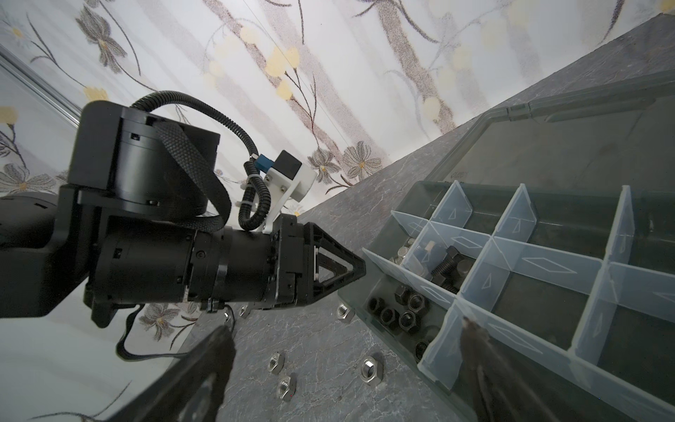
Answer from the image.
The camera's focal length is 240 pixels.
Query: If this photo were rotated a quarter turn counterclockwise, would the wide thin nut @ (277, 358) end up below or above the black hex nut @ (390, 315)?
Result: below
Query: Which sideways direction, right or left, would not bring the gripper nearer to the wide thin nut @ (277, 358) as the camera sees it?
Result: right
